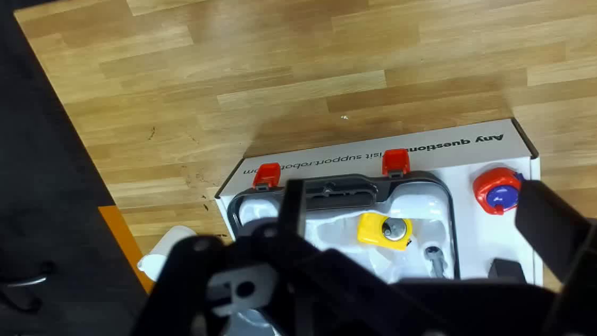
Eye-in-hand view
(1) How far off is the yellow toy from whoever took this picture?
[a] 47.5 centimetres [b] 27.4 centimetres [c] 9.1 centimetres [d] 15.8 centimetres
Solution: [a]
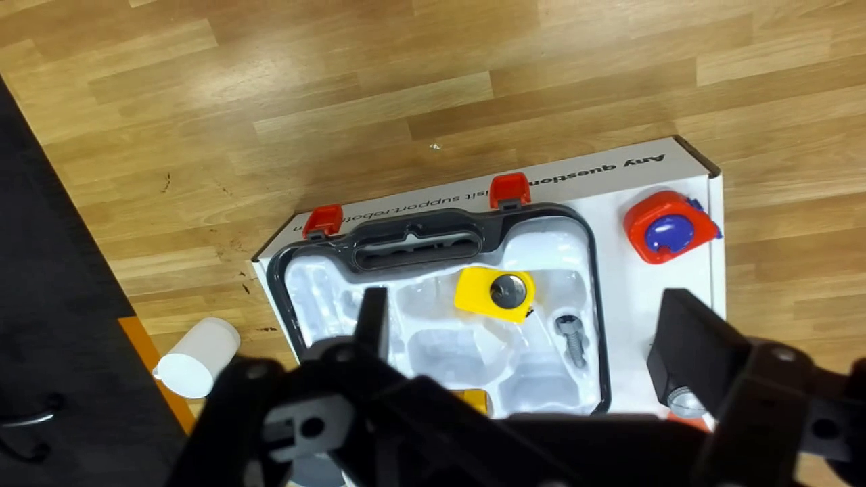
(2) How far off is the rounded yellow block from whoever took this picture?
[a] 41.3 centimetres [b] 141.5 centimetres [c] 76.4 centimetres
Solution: [a]
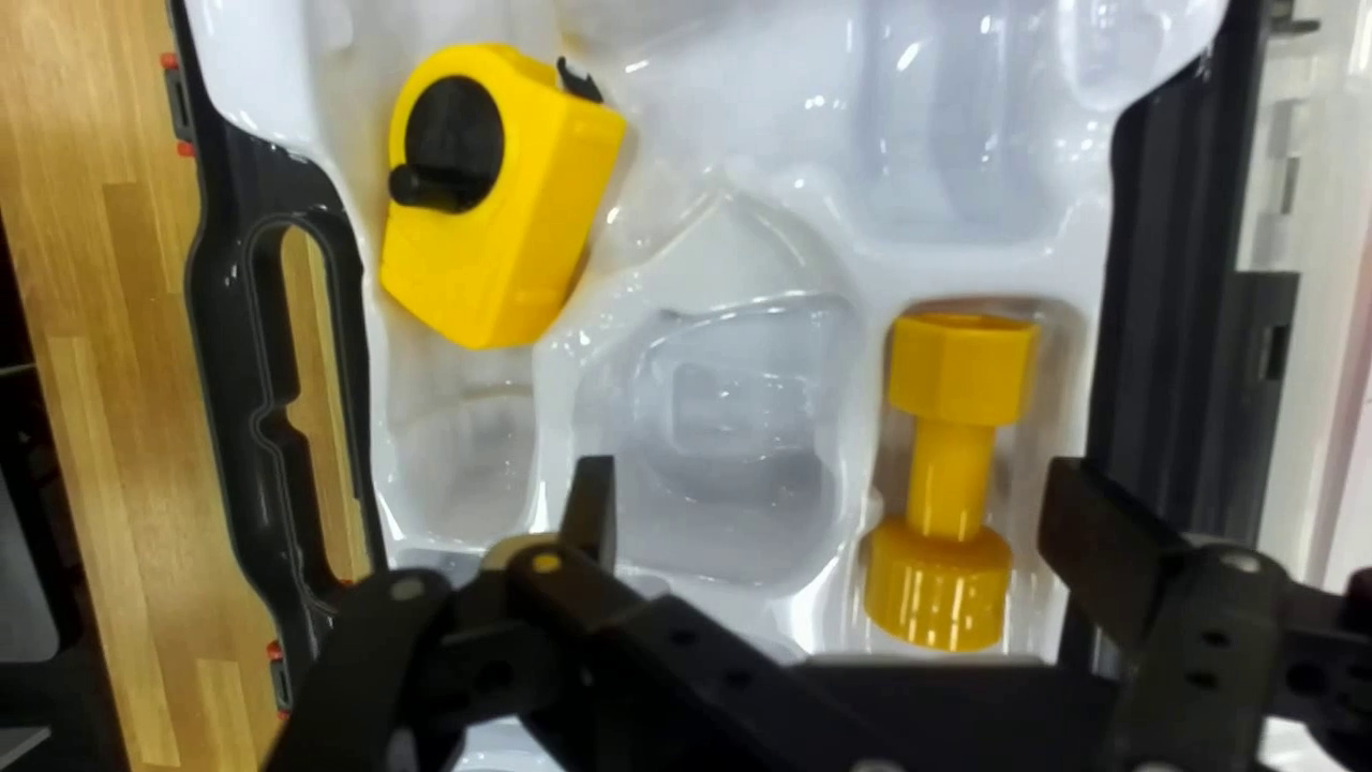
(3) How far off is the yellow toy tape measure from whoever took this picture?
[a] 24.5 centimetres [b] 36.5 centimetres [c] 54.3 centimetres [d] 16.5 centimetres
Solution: [d]
